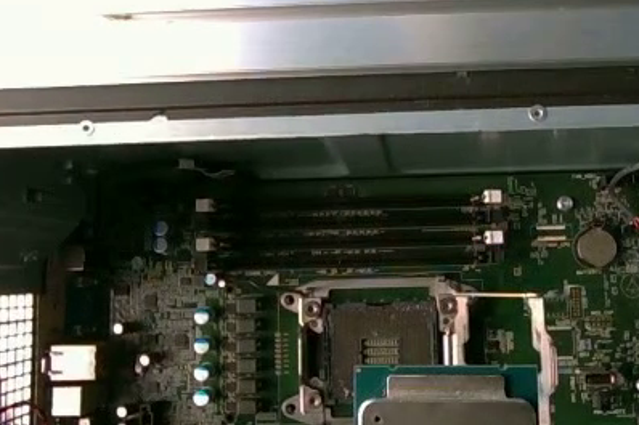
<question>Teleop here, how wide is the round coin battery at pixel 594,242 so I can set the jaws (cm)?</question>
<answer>2.0</answer>
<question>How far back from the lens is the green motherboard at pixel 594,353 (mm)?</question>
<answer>326</answer>
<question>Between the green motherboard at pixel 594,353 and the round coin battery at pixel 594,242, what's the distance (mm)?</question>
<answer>57</answer>
